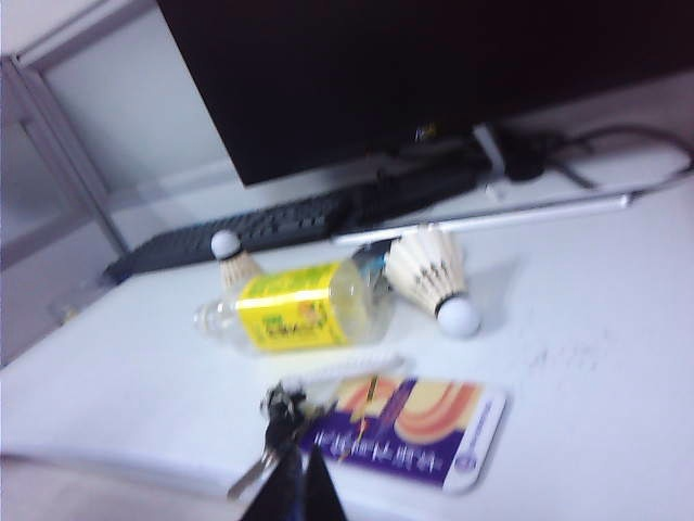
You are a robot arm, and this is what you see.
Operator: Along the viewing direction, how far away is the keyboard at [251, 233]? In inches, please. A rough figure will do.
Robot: roughly 26 inches
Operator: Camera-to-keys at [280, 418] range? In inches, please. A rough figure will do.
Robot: roughly 12 inches
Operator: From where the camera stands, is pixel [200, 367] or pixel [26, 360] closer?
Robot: pixel [200, 367]
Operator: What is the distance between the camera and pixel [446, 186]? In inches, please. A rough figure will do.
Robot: roughly 22 inches
